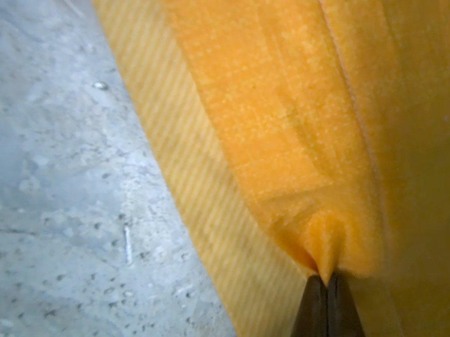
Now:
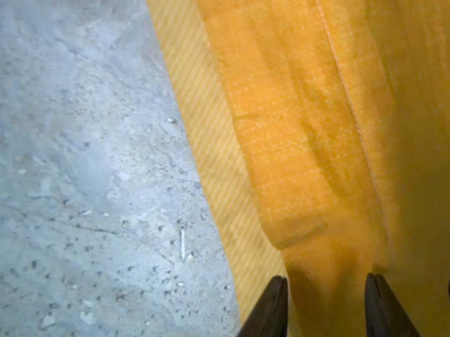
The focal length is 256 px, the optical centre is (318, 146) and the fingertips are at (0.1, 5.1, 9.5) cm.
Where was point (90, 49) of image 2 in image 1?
out of view
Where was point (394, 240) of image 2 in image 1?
[393, 227]
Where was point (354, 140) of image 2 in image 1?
[347, 110]
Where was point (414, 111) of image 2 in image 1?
[422, 73]
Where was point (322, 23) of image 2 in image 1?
out of view
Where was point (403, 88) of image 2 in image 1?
[408, 43]
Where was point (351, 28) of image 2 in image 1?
out of view
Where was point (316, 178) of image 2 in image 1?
[299, 158]
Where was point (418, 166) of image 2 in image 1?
[424, 141]
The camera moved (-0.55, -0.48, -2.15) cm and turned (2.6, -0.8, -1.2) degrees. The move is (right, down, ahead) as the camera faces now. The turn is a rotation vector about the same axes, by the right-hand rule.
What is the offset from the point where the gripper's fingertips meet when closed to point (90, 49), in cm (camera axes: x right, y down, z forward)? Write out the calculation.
In image 1: out of view, so can't triangulate
Depth: about 8.9 cm
Right of the camera: about -8.0 cm
Down from the camera: about -3.2 cm
Offset = (right, down, depth) - fingertips = (-8.0, -3.2, 8.9) - (0.1, 5.1, 9.5) = (-8.1, -8.3, -0.6) cm
Between the fingers? no
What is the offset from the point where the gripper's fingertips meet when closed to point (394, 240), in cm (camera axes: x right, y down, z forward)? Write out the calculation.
In image 1: (393, 227)
Lens distortion: small
Without the rotation = (393, 227) rotated by (-2.6, 0.8, 1.2) degrees = (396, 242)
Shift in x = 396 - 394 = 2 px, too small to triangulate
Depth: about 10.2 cm
Right of the camera: about 3.0 cm
Down from the camera: about 3.5 cm
Offset = (right, down, depth) - fingertips = (3.0, 3.5, 10.2) - (0.1, 5.1, 9.5) = (2.9, -1.6, 0.7) cm
Between the fingers? maybe
